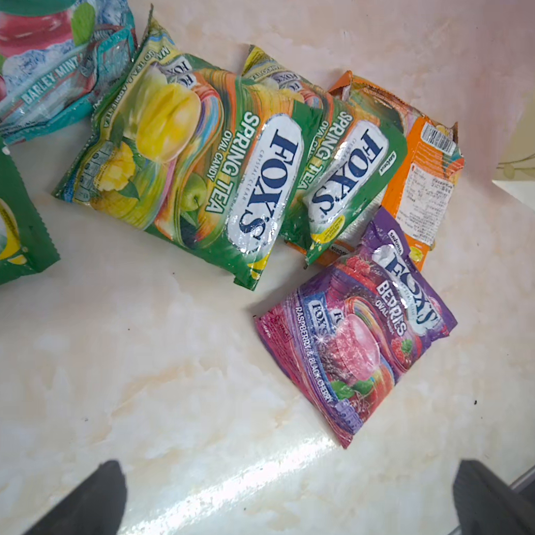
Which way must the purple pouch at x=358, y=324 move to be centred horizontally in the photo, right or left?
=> left
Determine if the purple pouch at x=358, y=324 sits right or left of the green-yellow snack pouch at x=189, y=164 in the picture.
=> right
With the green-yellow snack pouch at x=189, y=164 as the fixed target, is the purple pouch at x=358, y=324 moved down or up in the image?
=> up
